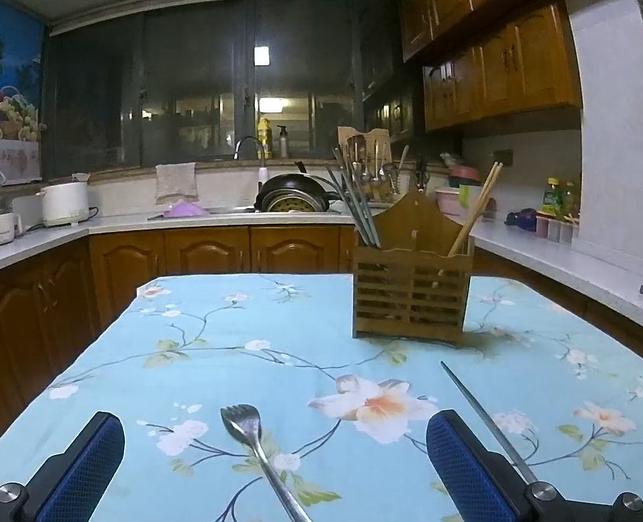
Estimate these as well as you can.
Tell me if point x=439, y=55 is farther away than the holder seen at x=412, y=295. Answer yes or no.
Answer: Yes.
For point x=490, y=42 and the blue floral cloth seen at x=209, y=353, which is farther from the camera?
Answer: Point x=490, y=42 lies farther out.
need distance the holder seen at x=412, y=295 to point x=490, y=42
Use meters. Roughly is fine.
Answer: Best guess: 1.43 m.
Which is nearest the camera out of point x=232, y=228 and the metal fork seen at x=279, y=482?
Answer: the metal fork seen at x=279, y=482
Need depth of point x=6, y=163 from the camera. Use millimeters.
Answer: It's 1501 mm away.
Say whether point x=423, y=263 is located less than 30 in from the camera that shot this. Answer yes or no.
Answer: Yes.
